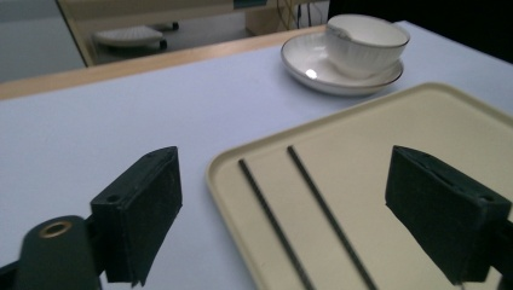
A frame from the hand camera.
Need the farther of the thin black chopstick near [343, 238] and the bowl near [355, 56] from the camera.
the bowl
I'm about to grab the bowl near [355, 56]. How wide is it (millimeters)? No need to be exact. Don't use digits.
one hundred one millimetres
